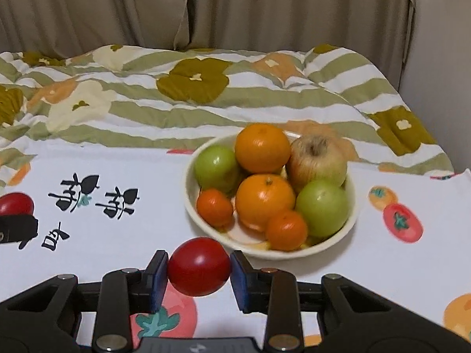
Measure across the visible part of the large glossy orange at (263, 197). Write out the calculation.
True size ≈ 5.9 cm
Endpoints: (238, 218), (285, 180)
Size in the image = sqrt((285 - 238)^2 + (218 - 180)^2) = 60 px
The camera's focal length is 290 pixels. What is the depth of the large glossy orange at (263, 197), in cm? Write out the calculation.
Distance = focal length * true size / size in the image = 290 * 5.9 / 60 = 28.5 cm
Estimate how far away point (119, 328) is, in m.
0.06
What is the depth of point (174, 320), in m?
0.24
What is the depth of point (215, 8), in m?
1.12
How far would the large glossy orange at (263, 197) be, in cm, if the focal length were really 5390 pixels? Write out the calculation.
Distance = focal length * true size / size in the image = 5390 * 5.9 / 60 = 530.0 cm
